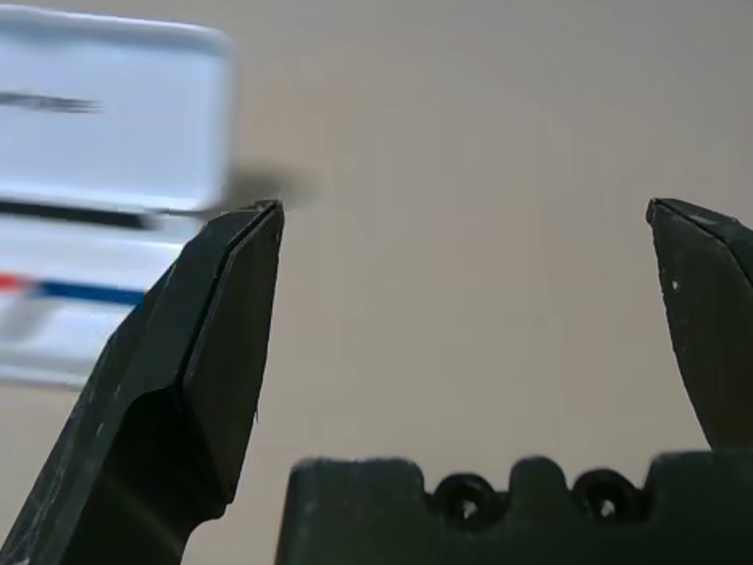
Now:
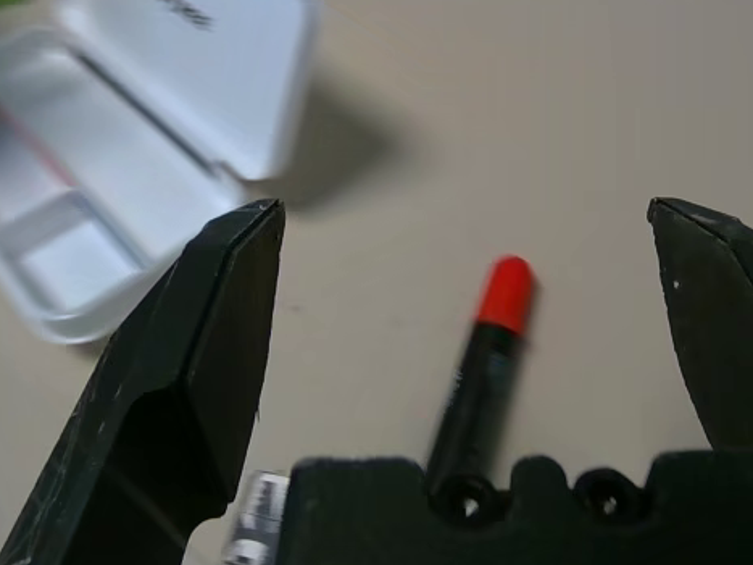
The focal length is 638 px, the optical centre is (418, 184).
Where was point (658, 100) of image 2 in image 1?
[459, 264]
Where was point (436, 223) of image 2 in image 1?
hidden
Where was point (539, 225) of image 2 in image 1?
[353, 423]
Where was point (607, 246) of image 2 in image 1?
[432, 436]
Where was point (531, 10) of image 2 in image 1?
[319, 182]
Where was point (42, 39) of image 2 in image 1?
out of view
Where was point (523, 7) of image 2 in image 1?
[310, 179]
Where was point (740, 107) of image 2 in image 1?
[537, 263]
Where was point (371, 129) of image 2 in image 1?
hidden
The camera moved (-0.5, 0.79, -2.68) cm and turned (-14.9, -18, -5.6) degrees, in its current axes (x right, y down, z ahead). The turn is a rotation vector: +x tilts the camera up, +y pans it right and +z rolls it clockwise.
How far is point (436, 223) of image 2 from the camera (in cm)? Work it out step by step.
Same point in image 1: hidden, so can't triangulate
Depth by eye ≈ 26.2 cm
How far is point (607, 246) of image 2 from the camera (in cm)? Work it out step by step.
Same point in image 1: (432, 436)
Lens distortion: small
With the camera's turn undone = (432, 436) rotated by (14.9, 18, 5.6) degrees = (617, 275)
Shift in y = 275 - 246 = 29 px
Pixels from centre = 275 - 184 = 91 px
Depth = (focal length · move down - pixels from centre · move ahead) / shift = (638 · 0.79 - 91 · (-2.68)) / 29 = (504.02 - (-243.88)) / 29 = 747.9 / 29 = 25.8 cm
